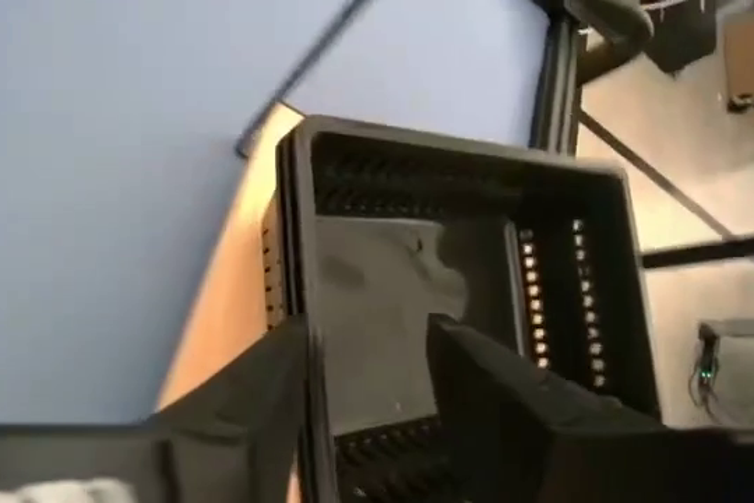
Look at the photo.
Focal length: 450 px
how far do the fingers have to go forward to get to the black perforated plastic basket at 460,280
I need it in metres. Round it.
0.10 metres
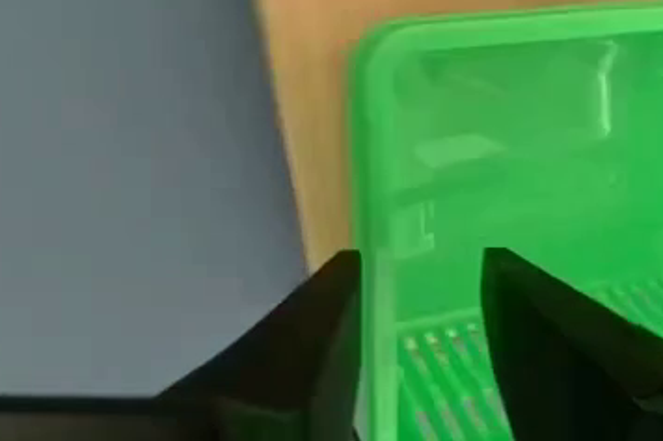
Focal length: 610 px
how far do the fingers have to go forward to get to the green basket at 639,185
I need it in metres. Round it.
0.09 metres
